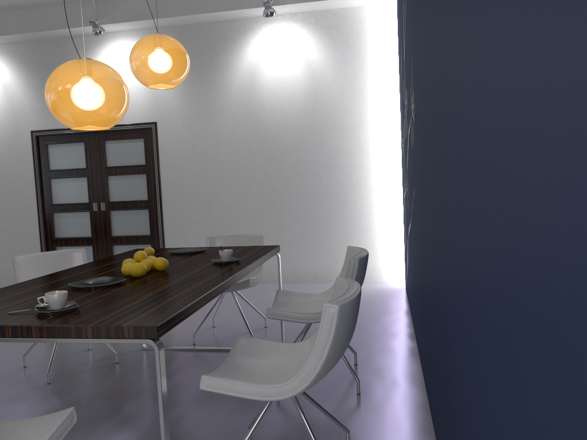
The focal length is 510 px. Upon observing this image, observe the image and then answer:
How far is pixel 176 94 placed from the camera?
6.27 m

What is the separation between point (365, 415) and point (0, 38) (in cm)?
643

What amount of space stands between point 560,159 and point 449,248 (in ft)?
3.55

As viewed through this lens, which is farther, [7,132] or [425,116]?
[7,132]

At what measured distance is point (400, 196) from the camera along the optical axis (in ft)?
19.4

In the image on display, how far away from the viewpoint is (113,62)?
6.38m

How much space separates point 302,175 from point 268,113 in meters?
0.85

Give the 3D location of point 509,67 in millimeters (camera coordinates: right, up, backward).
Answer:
(344, 242, -809)

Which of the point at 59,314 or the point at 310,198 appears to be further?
the point at 310,198

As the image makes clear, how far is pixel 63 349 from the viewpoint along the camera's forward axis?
13.2 ft

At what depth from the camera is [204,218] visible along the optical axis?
634 cm

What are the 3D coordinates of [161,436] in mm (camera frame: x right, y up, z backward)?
(-447, -737, -1728)

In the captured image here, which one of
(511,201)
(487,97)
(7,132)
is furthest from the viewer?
(7,132)

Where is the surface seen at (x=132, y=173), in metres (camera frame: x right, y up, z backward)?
(-2.05, 0.59, -6.47)

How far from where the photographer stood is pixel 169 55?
295 cm

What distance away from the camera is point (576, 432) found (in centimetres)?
57

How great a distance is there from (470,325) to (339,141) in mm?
4841

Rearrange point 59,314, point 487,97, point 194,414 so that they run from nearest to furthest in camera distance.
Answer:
1. point 487,97
2. point 59,314
3. point 194,414

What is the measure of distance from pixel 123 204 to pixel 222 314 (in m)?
2.51

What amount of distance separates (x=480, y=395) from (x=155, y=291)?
59.7 inches

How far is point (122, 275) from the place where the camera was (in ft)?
8.94

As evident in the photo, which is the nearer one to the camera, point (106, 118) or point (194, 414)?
point (106, 118)

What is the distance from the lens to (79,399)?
9.98 feet
